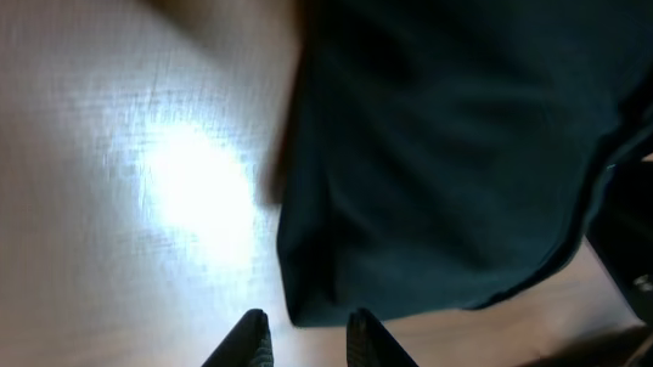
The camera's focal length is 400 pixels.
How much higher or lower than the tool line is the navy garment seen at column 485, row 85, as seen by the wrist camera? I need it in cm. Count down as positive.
-3.9
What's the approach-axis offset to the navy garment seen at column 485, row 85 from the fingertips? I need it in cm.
9.5
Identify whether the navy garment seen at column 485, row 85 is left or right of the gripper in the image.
right
